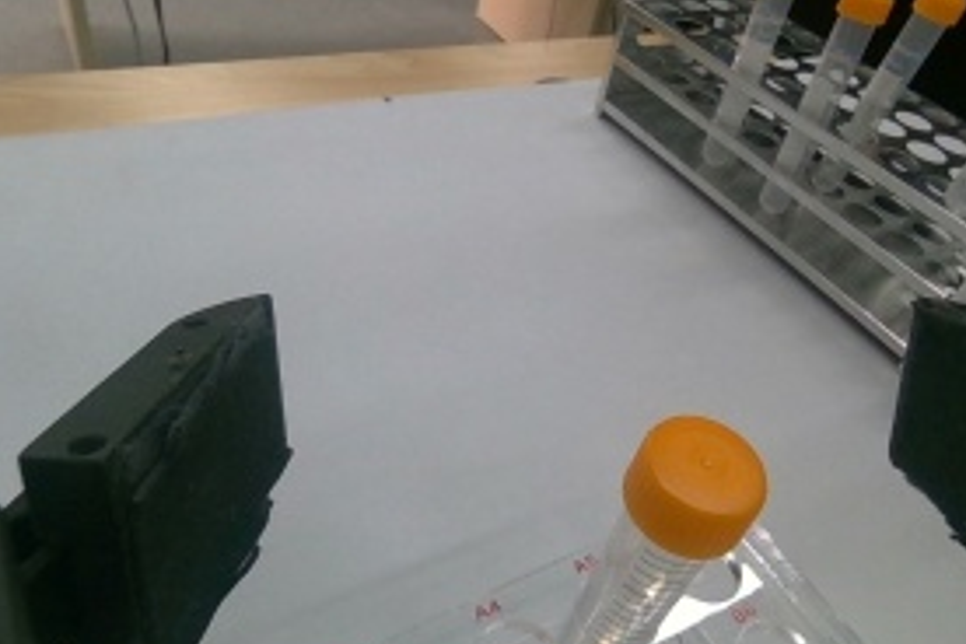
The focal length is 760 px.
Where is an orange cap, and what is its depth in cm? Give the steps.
Position in the image: (694, 477)
Edge pixels: (664, 548), (724, 429)
Span in the image = √((724 − 664)² + (548 − 429)²) = 133 px
Real span ≈ 2.2 cm
Depth = focal length × real span ÷ span in the image = 760 × 2.2 ÷ 133 = 12.6 cm
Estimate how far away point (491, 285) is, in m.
0.338
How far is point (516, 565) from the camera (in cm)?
23.7
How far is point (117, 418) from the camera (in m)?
0.068
